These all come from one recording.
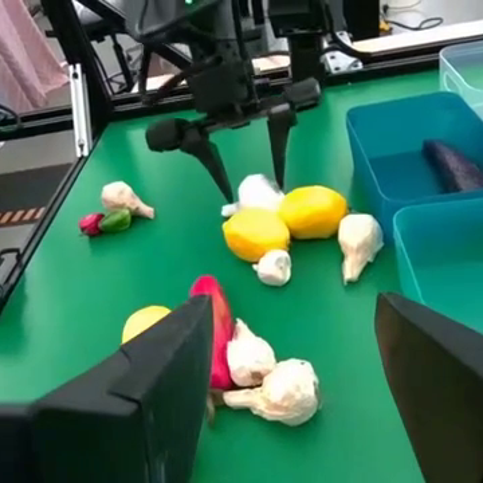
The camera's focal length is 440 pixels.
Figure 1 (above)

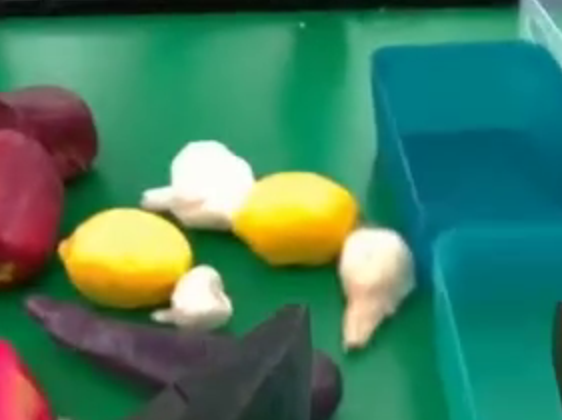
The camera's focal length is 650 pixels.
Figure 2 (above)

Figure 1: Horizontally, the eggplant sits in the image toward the right.
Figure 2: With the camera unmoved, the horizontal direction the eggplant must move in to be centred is right.
